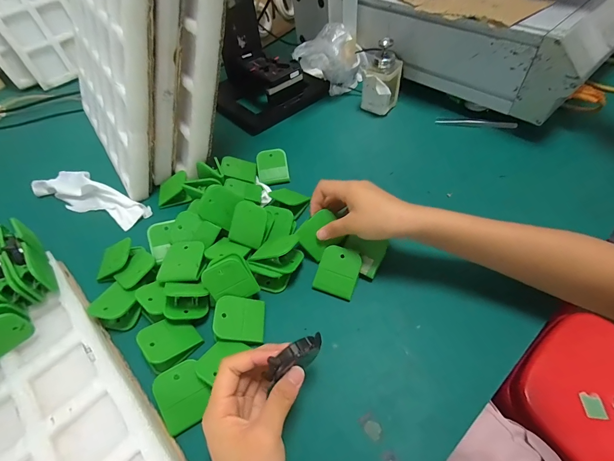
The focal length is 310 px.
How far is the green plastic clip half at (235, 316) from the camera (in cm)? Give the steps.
Endpoints: (212, 319), (264, 319)
Actual size ≈ 5.7 cm
Size in pixels = 264 - 212 = 52 px
Depth = focal length * actual size / size in pixels = 310 * 5.7 / 52 = 34.0 cm
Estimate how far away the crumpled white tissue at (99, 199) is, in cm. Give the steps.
Endpoints: (34, 180), (136, 222)
Actual size ≈ 17.1 cm
Size in pixels = sqrt((136 - 34)^2 + (222 - 180)^2) = 110 px
Depth = focal length * actual size / size in pixels = 310 * 17.1 / 110 = 48.2 cm
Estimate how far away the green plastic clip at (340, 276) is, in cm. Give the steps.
Endpoints: (344, 247), (329, 294)
Actual size ≈ 5.8 cm
Size in pixels = sqrt((344 - 329)^2 + (294 - 247)^2) = 49 px
Depth = focal length * actual size / size in pixels = 310 * 5.8 / 49 = 36.7 cm
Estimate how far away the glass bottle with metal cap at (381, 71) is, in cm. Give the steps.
Endpoints: (384, 37), (381, 115)
Actual size ≈ 13.8 cm
Size in pixels = sqrt((384 - 381)^2 + (115 - 37)^2) = 78 px
Depth = focal length * actual size / size in pixels = 310 * 13.8 / 78 = 54.8 cm
